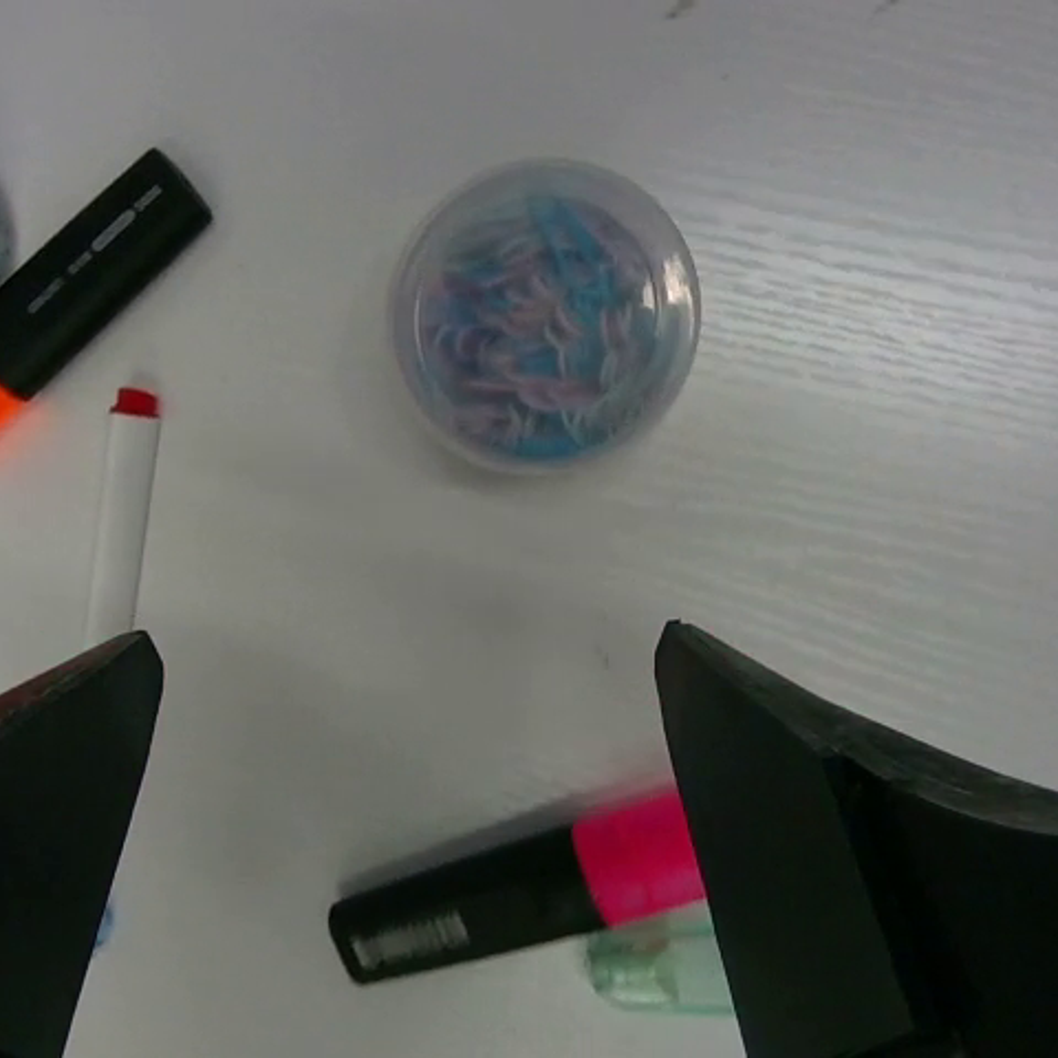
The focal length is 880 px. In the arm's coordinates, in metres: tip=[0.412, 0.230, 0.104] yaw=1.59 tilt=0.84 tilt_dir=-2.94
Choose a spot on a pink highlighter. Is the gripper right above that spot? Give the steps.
Pink highlighter: pixel (600, 871)
Spot straight below the gripper: (475, 595)
Gap right in the picture ≈ 0.032 m
Gap up in the picture ≈ -0.066 m
Picture right, in the arm's axes = (cos(yaw), sin(yaw)) = (cos(1.59), sin(1.59)) = (-0.019, 1.000)
Picture up, in the arm's axes = (-sin(yaw), cos(yaw)) = (-1.000, -0.019)
Move = gap right * picture right + gap up * picture up = 0.032 * (-0.019, 1.000) + (-0.066) * (-1.000, -0.019) = (0.065, 0.033) m
Target = tip + move = (0.412, 0.230) + (0.065, 0.033) = (0.477, 0.263) m
Length of the move = sqrt(0.065^2 + 0.033^2) = 0.073 m
Lined up (within 0.02 m)? 0.073 >= 0.02, so no
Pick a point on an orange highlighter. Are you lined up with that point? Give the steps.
Orange highlighter: pixel (146, 219)
Spot straight below the gripper: (475, 595)
Gap right in the picture ≈ -0.079 m
Gap up in the picture ≈ 0.097 m
Picture right, in the arm's axes = (cos(yaw), sin(yaw)) = (cos(1.59), sin(1.59)) = (-0.019, 1.000)
Picture up, in the arm's axes = (-sin(yaw), cos(yaw)) = (-1.000, -0.019)
Move = gap right * picture right + gap up * picture up = -0.079 * (-0.019, 1.000) + 0.097 * (-1.000, -0.019) = (-0.095, -0.081) m
Target = tip + move = (0.412, 0.230) + (-0.095, -0.081) = (0.317, 0.149) m
Length of the move = sqrt((-0.095)^2 + (-0.081)^2) = 0.125 m
Lined up (within 0.02 m)? 0.125 >= 0.02, so no
